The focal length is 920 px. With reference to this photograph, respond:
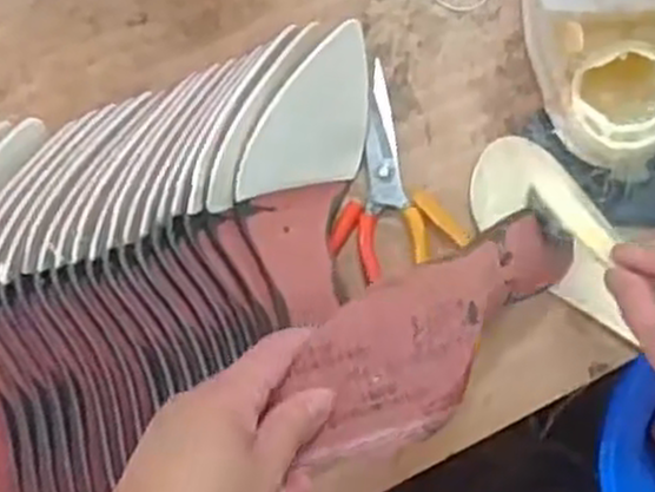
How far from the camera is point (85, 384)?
0.58 m

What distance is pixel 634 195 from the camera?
58.0 centimetres

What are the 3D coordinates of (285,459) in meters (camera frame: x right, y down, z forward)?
(-0.016, 0.094, 0.424)

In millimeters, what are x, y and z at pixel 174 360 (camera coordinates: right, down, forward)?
(-85, 66, 567)

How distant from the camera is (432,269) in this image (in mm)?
480

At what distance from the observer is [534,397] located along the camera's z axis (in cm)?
58.8

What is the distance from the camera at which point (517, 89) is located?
0.60 metres

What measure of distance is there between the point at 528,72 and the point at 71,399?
0.35 meters

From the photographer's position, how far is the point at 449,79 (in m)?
0.61

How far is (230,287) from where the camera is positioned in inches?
22.31

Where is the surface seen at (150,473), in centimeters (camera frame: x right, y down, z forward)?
(-7.0, 9.4, 40.7)

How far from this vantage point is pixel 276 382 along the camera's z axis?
1.434 ft

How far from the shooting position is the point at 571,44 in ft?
1.78
